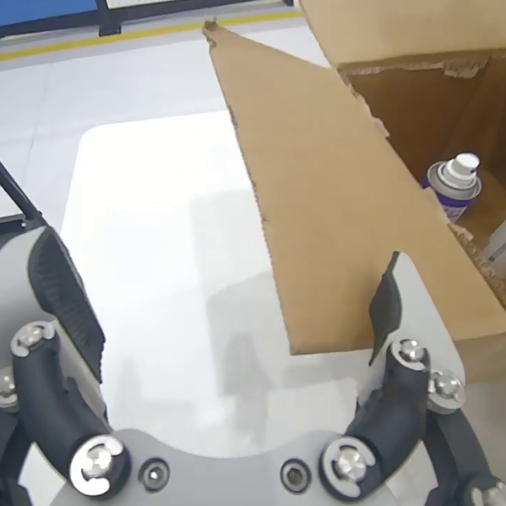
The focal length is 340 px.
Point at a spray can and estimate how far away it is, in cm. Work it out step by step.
Pixel: (453, 179)
Edges: (444, 161), (473, 202)
Size in the image = √((473 − 444)² + (202 − 161)²) = 50 px
Physical size ≈ 4.1 cm
Depth = focal length × physical size ÷ size in the image = 340 × 4.1 ÷ 50 = 27.9 cm
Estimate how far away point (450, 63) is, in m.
0.287
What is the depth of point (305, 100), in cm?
20.8
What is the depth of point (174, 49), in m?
1.890
